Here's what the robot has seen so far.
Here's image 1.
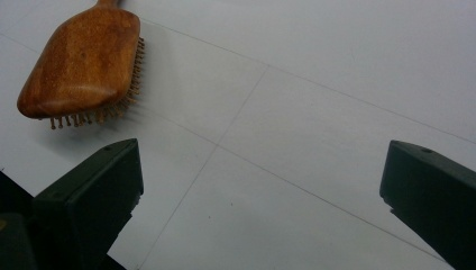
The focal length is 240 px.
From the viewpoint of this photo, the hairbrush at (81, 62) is 7.2 inches away.
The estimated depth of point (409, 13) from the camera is 9.7 inches.
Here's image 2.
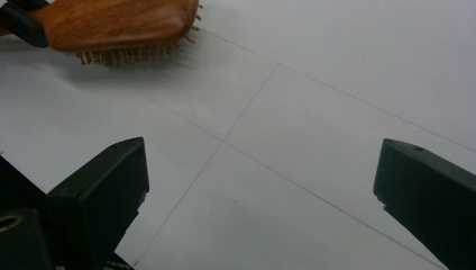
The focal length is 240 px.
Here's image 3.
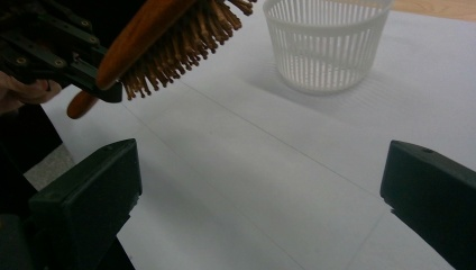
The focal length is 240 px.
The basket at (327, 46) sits 9.9 inches from the camera.
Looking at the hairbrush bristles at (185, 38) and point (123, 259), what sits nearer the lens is the hairbrush bristles at (185, 38).
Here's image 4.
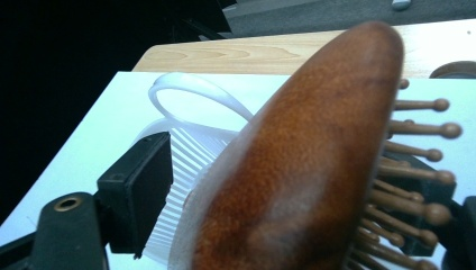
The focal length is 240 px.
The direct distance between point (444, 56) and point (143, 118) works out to 15.2 inches.
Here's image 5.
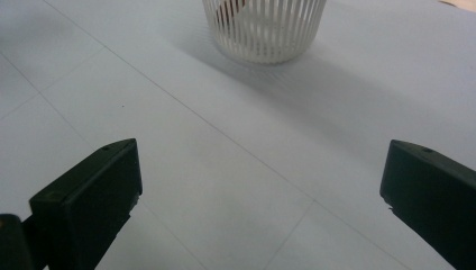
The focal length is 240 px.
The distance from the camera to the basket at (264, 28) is 8.8 inches.
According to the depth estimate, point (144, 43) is 12.1 inches from the camera.
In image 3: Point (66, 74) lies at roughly 7.4 inches from the camera.
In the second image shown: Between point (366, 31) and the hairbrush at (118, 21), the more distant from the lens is point (366, 31).
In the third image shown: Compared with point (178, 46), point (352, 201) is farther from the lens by 3.7 inches.
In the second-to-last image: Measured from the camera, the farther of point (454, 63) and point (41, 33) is point (41, 33).
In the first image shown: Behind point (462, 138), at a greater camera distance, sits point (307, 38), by 2.2 inches.
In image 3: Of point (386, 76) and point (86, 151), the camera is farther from point (86, 151).
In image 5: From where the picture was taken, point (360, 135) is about 8.7 inches away.
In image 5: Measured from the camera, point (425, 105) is 9.1 inches away.
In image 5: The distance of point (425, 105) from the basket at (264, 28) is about 6.7 inches.
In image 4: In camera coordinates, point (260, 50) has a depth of 15.0 inches.
